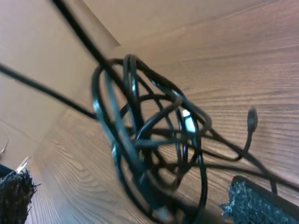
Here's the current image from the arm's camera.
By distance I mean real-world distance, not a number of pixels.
Let me check the distance from pixel [119, 189] to pixel [64, 165]. Tell me briefly.
Approximately 284 millimeters.
Range to pixel [119, 189]? Tell me briefly.
Depth: 404 millimeters.
Need depth of pixel [91, 177] from the camera. Answer in a sentence.
I'd estimate 481 millimeters.
Depth reading at pixel [10, 38]? Tell me briefly.
759 millimeters, roughly.
